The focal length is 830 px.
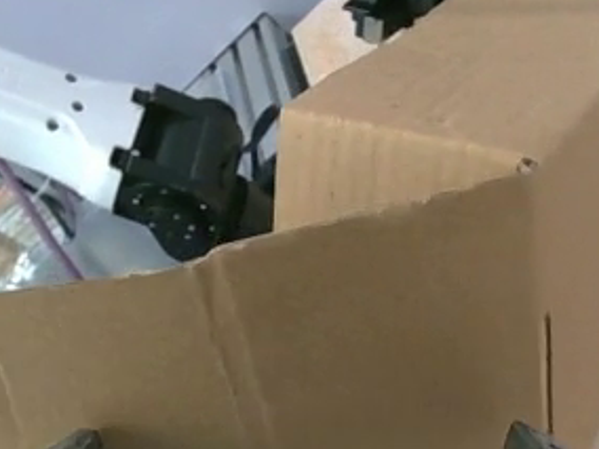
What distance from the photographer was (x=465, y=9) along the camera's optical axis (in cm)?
18.9

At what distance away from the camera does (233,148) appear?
54.3 cm

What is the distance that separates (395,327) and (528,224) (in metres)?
0.03

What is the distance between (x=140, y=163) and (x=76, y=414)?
36.3cm

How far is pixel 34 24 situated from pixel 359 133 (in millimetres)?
725

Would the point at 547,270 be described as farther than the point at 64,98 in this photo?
No

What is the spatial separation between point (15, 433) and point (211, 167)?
37.9cm

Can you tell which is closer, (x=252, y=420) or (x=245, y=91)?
(x=252, y=420)

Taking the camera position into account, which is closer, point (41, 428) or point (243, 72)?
point (41, 428)

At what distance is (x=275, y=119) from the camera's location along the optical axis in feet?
2.35

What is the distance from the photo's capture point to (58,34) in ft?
2.67

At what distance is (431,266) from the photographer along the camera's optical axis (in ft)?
0.45

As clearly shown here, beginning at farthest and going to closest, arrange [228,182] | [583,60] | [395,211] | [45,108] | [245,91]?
[245,91] > [228,182] > [45,108] > [583,60] > [395,211]

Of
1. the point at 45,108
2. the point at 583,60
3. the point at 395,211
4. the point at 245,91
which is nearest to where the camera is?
the point at 395,211

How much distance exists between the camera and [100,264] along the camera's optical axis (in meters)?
0.82

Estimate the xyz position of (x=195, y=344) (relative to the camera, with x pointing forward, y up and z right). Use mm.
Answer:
(141, -21, -18)

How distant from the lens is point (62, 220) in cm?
87.7

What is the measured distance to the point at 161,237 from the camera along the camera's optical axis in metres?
0.54

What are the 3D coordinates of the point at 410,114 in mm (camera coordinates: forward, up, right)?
(147, 19, 19)

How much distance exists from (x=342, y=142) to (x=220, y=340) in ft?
0.14

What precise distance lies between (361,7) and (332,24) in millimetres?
462

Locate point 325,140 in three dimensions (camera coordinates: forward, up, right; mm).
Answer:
(153, 15, 5)

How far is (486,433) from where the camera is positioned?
5.88 inches
